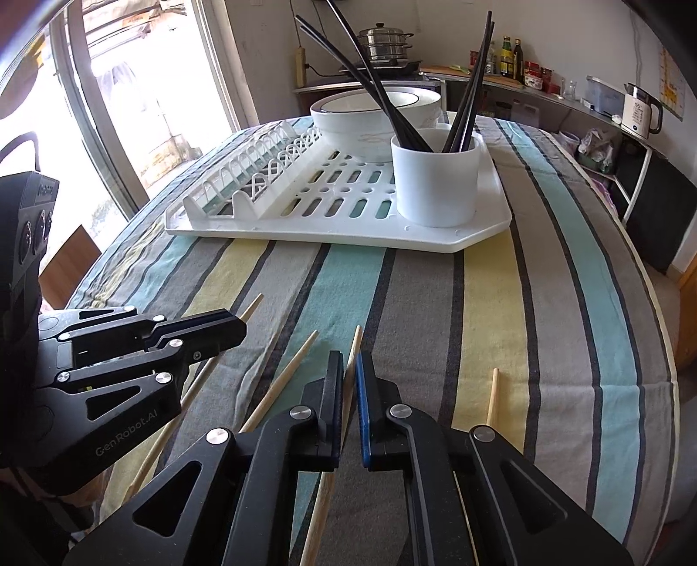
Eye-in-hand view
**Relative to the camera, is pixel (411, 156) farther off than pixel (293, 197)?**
No.

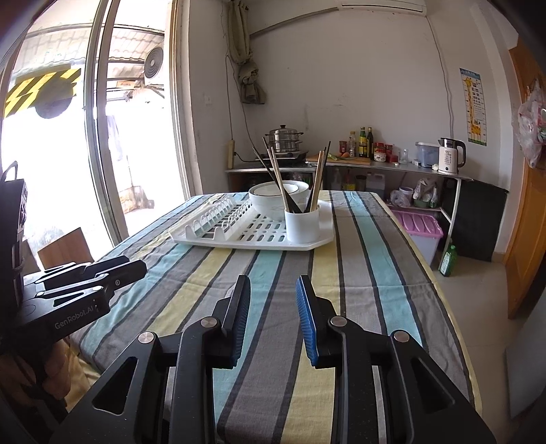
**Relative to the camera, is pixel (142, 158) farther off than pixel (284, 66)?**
Yes.

